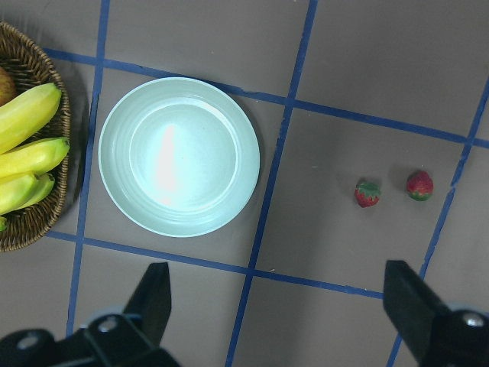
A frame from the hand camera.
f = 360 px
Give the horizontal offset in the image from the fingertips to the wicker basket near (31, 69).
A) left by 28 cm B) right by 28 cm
A
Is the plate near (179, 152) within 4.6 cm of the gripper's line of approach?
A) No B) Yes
A
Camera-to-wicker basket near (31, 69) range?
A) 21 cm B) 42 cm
B
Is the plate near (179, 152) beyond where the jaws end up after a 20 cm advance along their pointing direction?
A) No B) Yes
B
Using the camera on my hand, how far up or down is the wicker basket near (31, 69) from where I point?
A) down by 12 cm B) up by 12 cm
B
